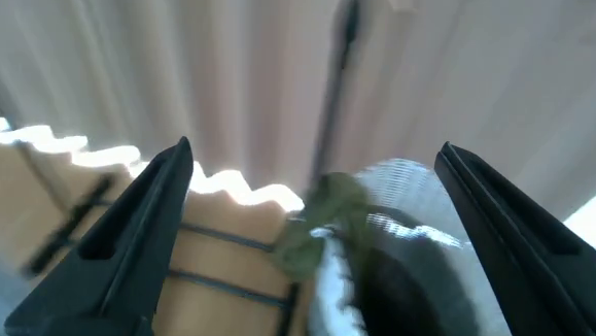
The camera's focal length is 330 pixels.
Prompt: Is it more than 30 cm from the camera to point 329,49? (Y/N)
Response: Y

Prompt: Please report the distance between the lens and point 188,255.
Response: around 95.1 cm

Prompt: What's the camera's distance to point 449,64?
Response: around 78.1 cm

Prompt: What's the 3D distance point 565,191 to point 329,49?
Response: around 73.9 cm

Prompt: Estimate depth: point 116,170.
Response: around 110.5 cm

